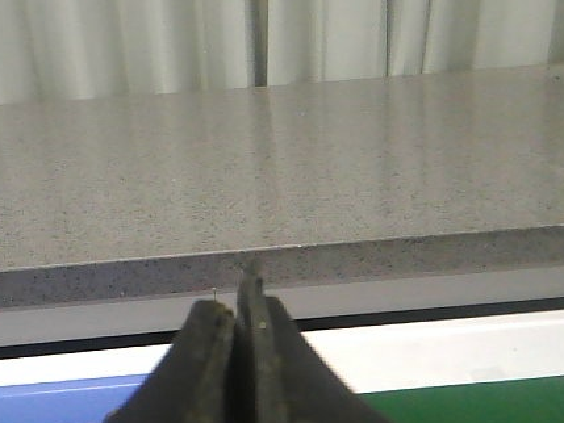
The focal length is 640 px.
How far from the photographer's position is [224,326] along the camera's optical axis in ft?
0.352

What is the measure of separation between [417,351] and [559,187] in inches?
9.27

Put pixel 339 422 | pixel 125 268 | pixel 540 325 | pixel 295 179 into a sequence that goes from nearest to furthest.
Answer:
pixel 339 422, pixel 125 268, pixel 540 325, pixel 295 179

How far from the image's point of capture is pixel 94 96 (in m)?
1.145

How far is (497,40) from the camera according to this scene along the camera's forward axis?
121.4 cm

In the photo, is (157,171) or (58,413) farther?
(157,171)

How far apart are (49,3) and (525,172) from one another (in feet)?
2.658

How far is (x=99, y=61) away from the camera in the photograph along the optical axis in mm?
1125

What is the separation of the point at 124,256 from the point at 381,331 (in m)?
0.256

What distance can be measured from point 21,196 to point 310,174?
33.8 centimetres

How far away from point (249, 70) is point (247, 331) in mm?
1091

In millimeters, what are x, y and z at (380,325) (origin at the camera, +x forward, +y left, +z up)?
(645, -96, -111)

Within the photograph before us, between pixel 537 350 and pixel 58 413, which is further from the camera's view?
pixel 537 350

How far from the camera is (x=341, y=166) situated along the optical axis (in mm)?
781

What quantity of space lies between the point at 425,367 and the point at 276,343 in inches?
20.21

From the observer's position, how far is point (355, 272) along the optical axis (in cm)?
61.1

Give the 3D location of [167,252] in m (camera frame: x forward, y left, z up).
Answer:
(0.589, 0.105, -0.038)

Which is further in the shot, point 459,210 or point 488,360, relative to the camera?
point 459,210

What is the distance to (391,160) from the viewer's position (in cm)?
78.7

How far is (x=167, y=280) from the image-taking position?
593 mm

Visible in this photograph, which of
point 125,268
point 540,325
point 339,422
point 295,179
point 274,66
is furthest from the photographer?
point 274,66

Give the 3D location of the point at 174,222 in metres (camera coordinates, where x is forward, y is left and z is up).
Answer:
(0.652, 0.110, -0.011)

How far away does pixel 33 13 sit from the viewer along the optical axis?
1.086 metres
